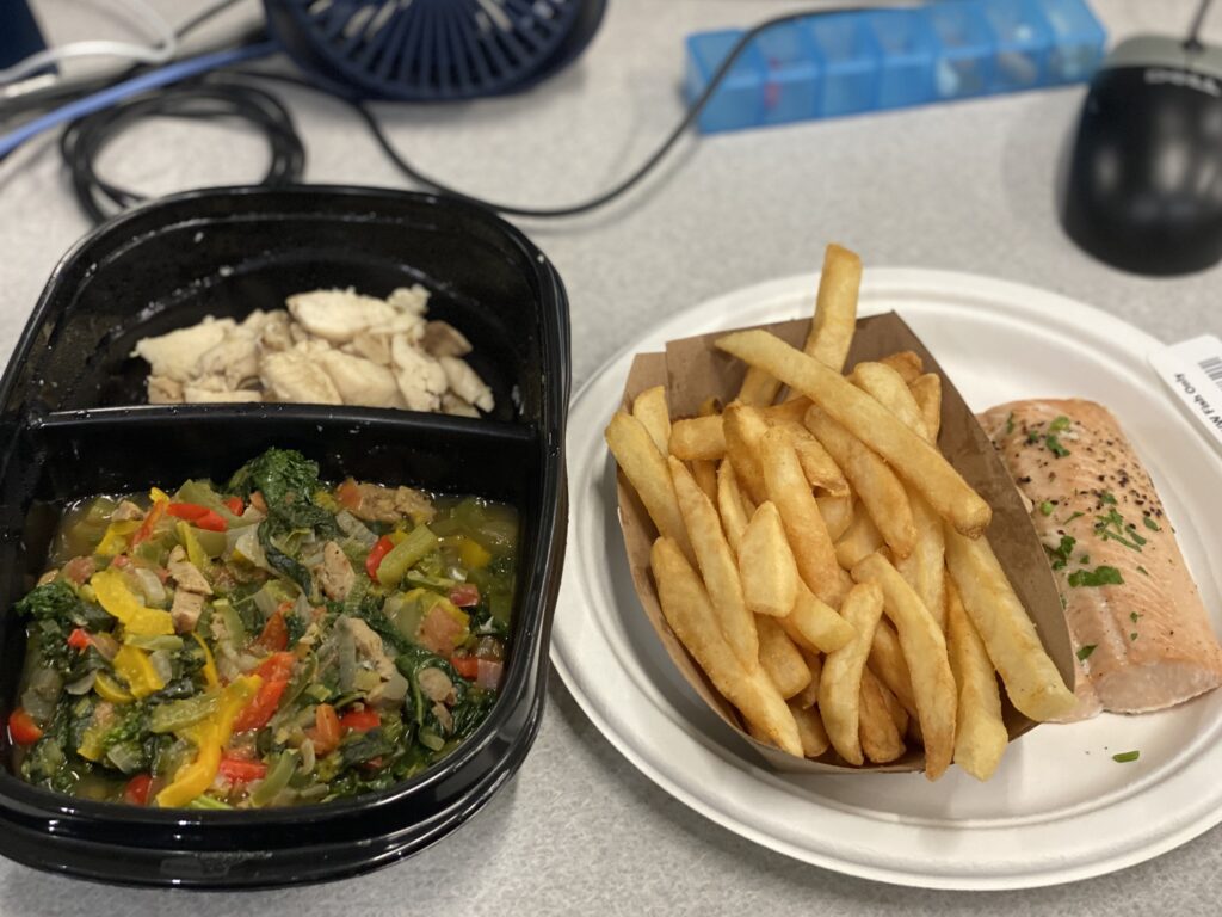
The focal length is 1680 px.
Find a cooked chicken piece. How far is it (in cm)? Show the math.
Pixel: (339, 313)
Opposite edges: (289, 309), (395, 314)
Size in pixels = sqrt((395 - 289)^2 + (314 - 309)^2) = 106 px
Actual size: about 3.4 cm
Distance from the camera = focal length * actual size / size in pixels = 1680 * 3.4 / 106 = 53.9 cm
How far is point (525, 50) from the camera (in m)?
0.66
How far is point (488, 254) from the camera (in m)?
0.53
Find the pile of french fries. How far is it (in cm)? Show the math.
Pixel: (833, 554)
Opposite edges: (720, 342), (976, 777)
Size in pixels = sqrt((976 - 720)^2 + (777 - 342)^2) = 505 px
Actual size: about 13.8 cm
Distance from the camera = focal length * actual size / size in pixels = 1680 * 13.8 / 505 = 45.9 cm
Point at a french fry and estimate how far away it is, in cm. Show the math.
Pixel: (866, 426)
Opposite edges: (736, 332), (988, 519)
Size in pixels = sqrt((988 - 736)^2 + (519 - 332)^2) = 314 px
Actual size: about 8.8 cm
Distance from the camera = focal length * actual size / size in pixels = 1680 * 8.8 / 314 = 47.1 cm
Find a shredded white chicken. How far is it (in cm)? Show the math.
Pixel: (322, 356)
Opposite edges: (135, 356), (469, 351)
Size in pixels = sqrt((469 - 135)^2 + (356 - 351)^2) = 334 px
Actual size: about 10.7 cm
Distance from the camera = focal length * actual size / size in pixels = 1680 * 10.7 / 334 = 53.8 cm
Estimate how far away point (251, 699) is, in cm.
44.0
